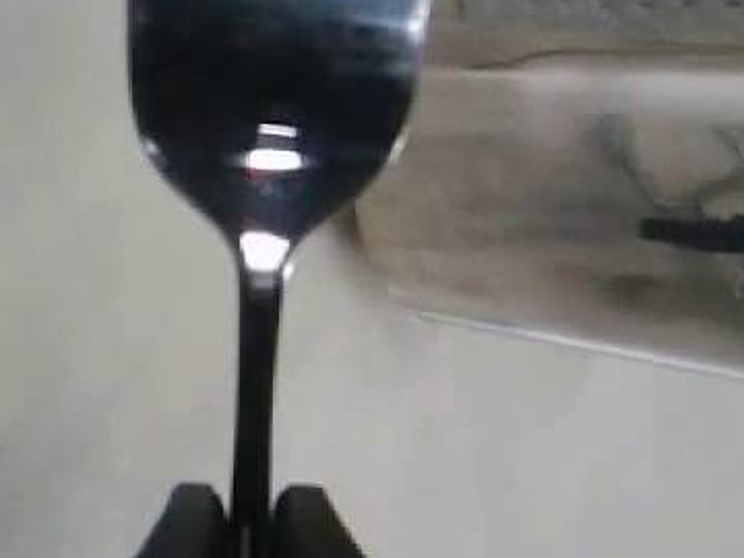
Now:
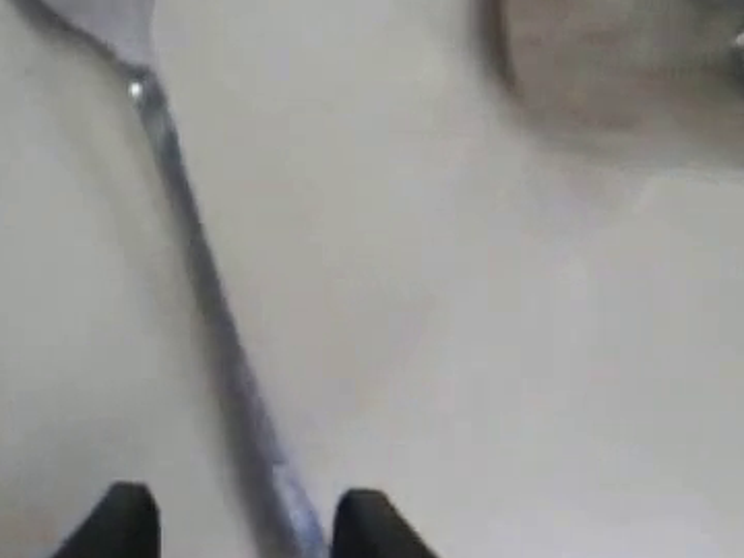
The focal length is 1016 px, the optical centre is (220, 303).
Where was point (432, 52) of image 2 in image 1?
hidden
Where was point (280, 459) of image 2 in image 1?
out of view
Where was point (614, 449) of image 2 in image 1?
out of view
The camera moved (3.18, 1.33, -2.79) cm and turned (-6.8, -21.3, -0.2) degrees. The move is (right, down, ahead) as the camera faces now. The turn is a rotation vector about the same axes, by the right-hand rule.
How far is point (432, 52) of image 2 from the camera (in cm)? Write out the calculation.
Same point in image 1: hidden, so can't triangulate
Depth: about 19.2 cm
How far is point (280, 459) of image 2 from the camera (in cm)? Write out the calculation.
Same point in image 1: out of view, so can't triangulate
Depth: about 19.4 cm
